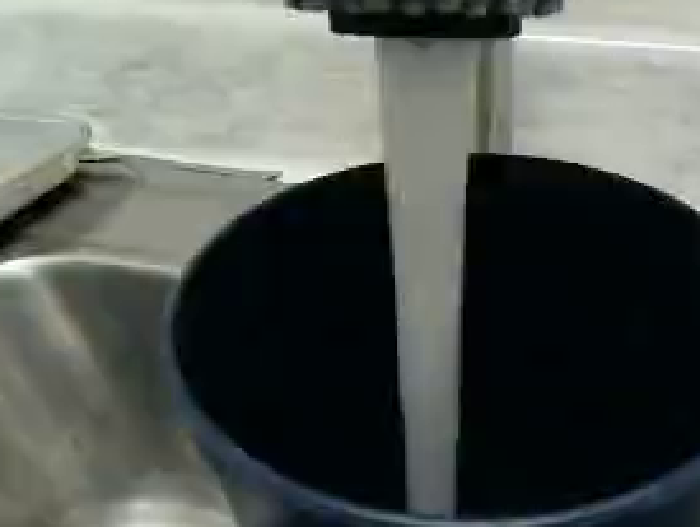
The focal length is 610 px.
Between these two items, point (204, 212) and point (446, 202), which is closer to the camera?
point (446, 202)

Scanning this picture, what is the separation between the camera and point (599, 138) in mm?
353

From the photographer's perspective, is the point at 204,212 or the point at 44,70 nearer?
the point at 204,212

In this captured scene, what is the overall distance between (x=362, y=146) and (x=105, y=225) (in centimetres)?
16.0

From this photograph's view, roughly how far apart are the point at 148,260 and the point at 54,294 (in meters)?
0.06

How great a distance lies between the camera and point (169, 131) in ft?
1.51

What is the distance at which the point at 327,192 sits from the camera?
0.389ft

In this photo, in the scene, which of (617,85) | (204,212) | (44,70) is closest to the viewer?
(617,85)

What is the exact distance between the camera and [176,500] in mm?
426

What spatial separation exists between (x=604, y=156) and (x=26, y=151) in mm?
373

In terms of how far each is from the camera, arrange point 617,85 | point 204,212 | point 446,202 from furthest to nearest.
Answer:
point 204,212 > point 617,85 > point 446,202

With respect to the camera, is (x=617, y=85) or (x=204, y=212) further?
(x=204, y=212)

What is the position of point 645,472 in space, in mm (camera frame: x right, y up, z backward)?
(61, -43, -113)

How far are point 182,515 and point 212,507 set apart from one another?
0.90 inches

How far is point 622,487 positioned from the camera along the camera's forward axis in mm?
122

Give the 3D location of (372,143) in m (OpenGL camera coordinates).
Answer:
(0.017, 0.073, -0.408)

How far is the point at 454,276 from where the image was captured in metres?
0.09

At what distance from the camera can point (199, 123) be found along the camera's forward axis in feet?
1.48

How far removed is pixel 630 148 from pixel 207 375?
323 millimetres

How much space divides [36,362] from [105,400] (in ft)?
0.14

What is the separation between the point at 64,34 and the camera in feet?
1.50

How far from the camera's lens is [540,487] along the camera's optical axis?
0.469 ft

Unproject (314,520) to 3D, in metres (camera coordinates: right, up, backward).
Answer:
(-0.004, -0.027, -0.063)
